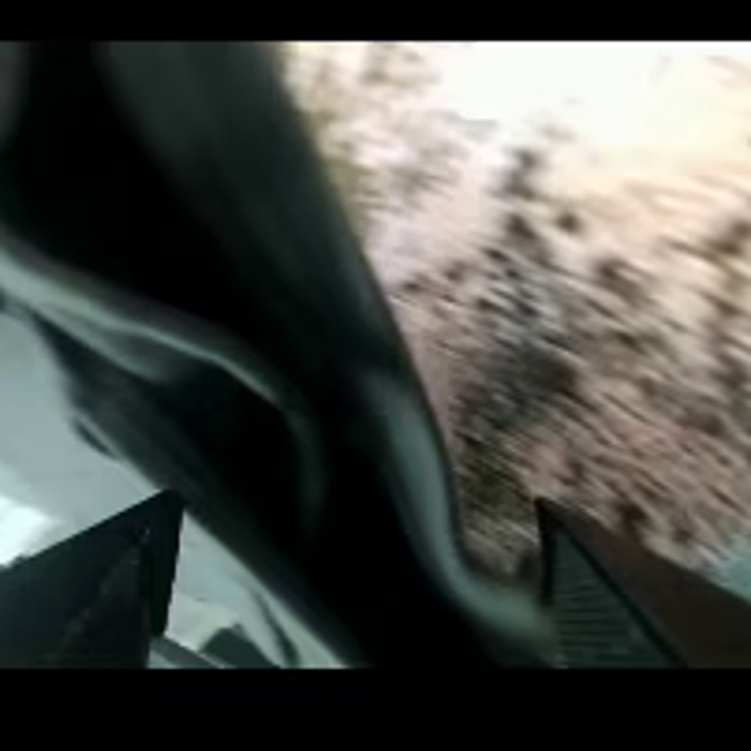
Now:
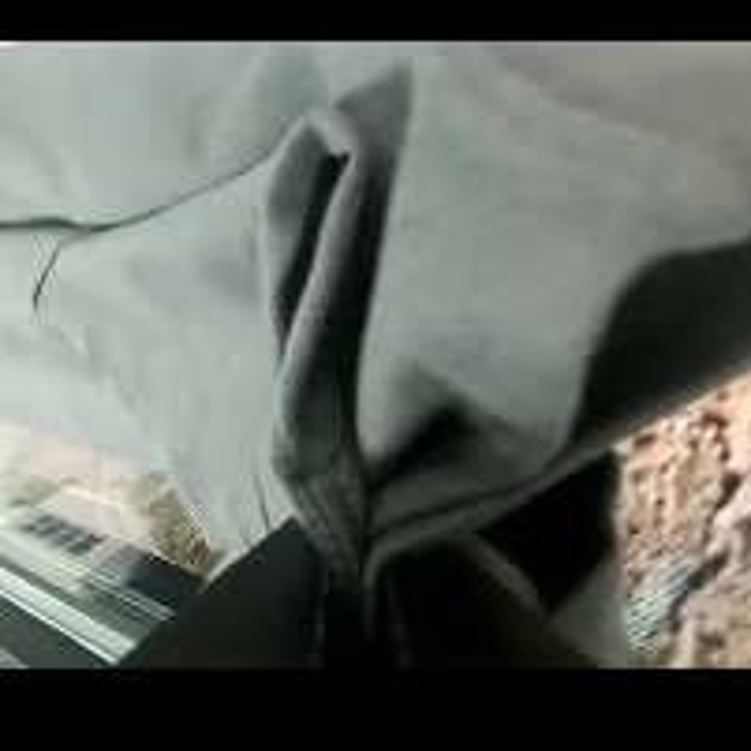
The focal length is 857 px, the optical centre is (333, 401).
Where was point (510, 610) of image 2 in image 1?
on the gripper
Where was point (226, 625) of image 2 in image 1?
on the gripper
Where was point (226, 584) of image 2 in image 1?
on the gripper
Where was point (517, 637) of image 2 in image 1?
on the gripper
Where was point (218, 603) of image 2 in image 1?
on the gripper
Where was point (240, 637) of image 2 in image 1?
on the gripper
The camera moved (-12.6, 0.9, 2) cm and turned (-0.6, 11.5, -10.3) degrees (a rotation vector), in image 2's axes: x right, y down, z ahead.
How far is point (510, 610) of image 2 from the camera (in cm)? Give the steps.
In image 1: it moves with the camera, so can't triangulate
Depth: about 11.1 cm
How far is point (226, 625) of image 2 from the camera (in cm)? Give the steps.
In image 1: it moves with the camera, so can't triangulate
Depth: about 10.8 cm
